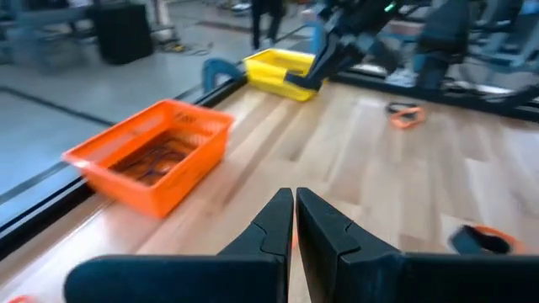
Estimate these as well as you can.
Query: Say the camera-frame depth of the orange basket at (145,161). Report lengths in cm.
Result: Approximately 34.0 centimeters
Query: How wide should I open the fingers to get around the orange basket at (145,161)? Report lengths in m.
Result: Approximately 0.149 meters
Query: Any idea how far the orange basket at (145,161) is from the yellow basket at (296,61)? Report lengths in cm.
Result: Approximately 39.4 centimeters
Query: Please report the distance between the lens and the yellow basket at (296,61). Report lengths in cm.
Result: Approximately 59.6 centimeters
